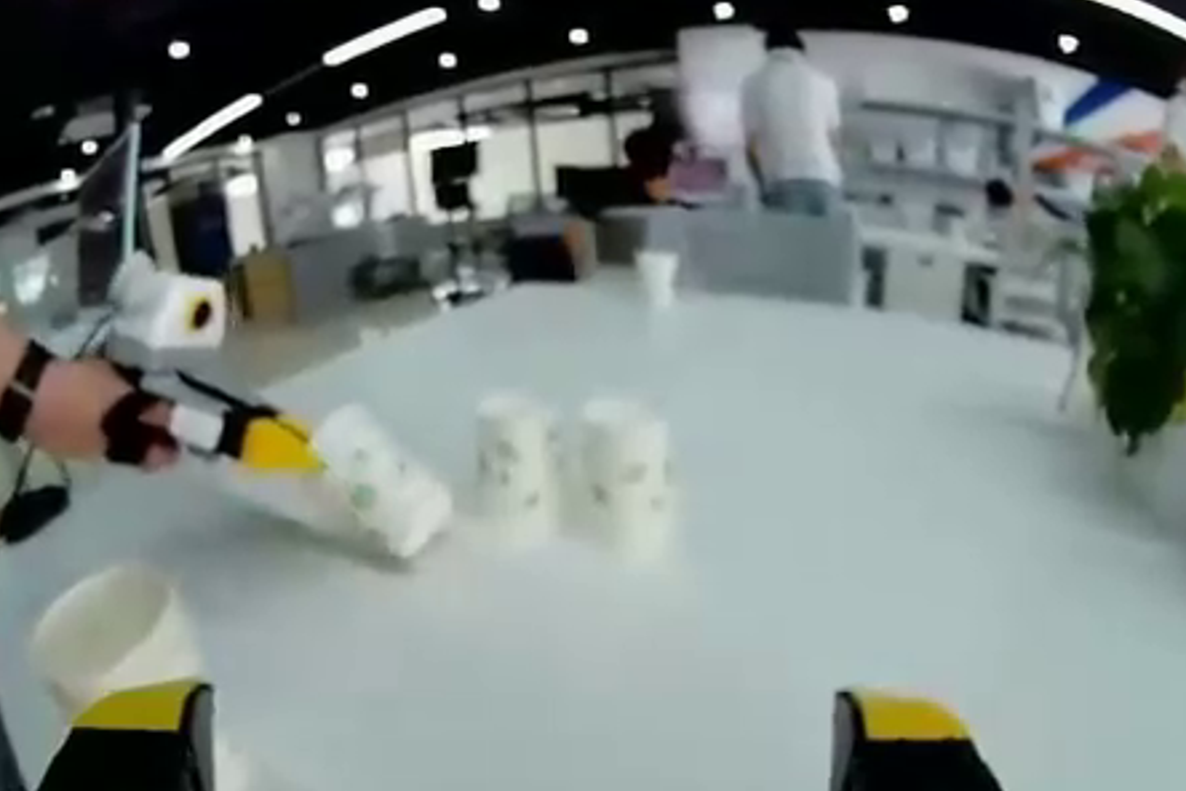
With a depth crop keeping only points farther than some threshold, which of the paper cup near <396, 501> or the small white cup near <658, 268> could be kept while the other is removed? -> the small white cup
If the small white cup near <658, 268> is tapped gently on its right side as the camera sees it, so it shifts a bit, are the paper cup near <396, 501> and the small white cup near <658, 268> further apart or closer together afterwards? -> closer together
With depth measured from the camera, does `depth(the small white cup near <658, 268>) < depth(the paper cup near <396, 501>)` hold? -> no
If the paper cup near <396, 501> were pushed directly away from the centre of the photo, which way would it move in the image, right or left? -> left
